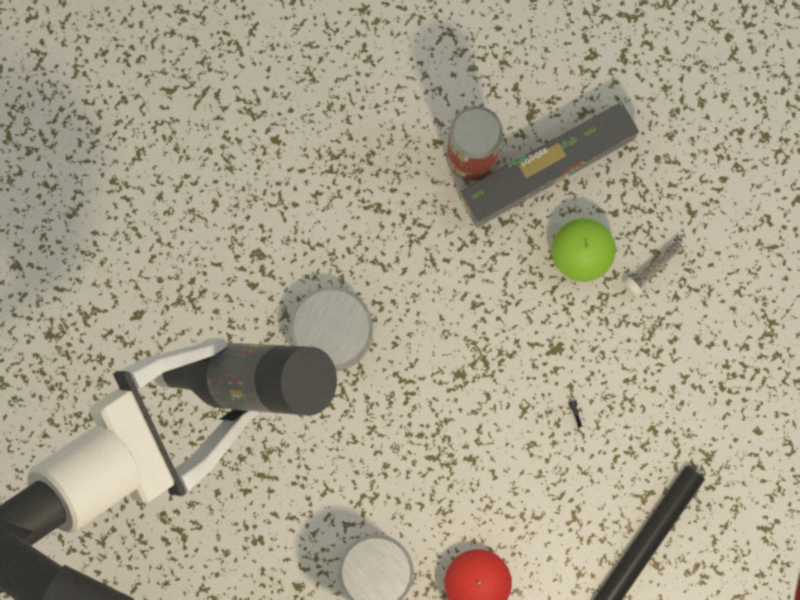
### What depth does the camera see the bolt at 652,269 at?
about 2.36 m

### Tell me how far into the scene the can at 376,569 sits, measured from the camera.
about 2.22 m

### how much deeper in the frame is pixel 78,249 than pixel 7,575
about 0.53 m

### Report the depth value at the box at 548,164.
about 2.34 m

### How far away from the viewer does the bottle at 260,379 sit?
about 1.98 m

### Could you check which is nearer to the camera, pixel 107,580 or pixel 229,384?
pixel 229,384

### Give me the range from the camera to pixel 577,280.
about 2.34 m

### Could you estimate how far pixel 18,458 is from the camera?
about 2.35 m

